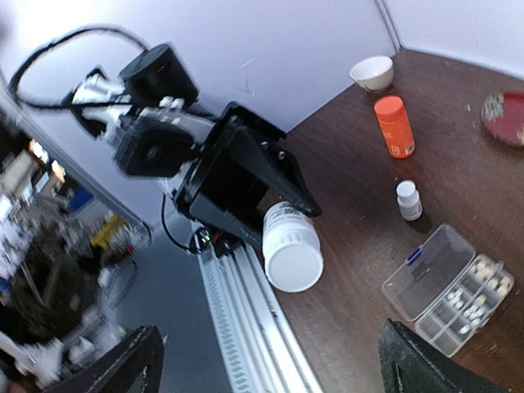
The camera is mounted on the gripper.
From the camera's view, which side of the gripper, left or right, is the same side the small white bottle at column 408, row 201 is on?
right

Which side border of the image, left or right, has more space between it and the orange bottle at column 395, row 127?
left

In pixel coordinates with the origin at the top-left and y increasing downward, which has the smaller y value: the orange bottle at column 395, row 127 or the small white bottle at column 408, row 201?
the orange bottle

